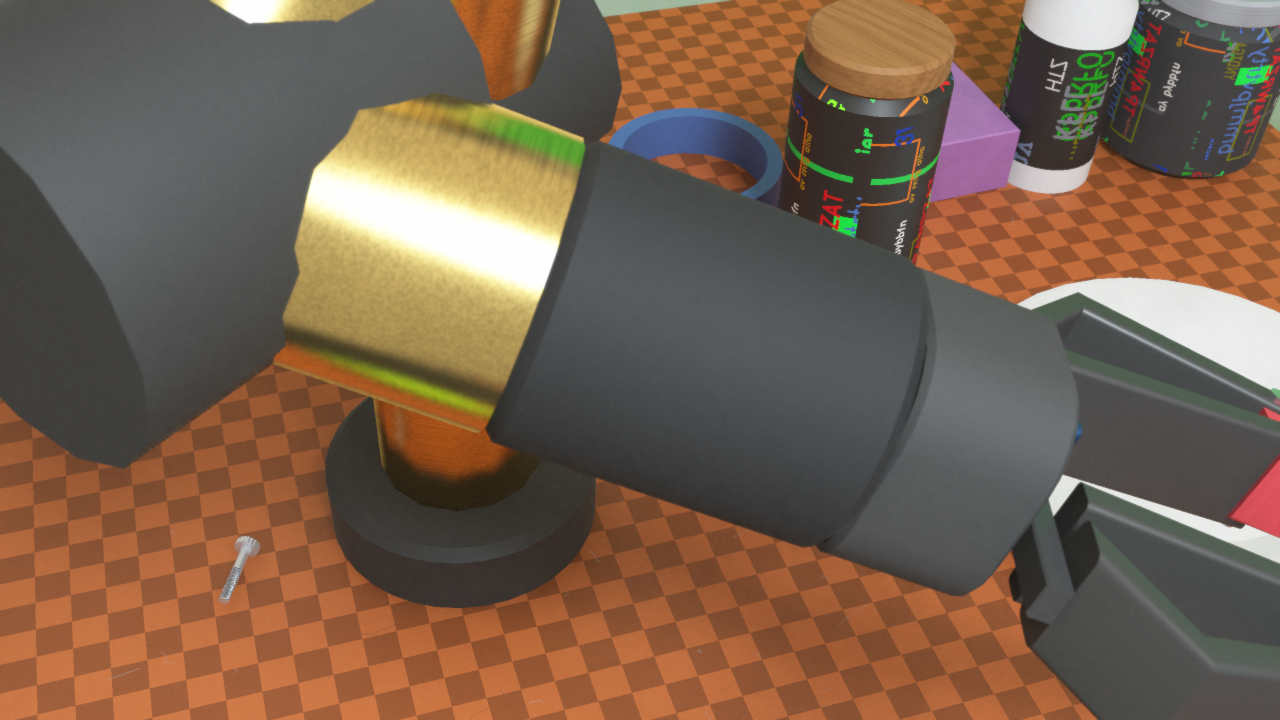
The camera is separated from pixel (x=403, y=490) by 54.8 centimetres.
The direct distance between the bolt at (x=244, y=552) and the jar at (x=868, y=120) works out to 30.5 centimetres.
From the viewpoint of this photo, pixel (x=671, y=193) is 27.1 centimetres away.
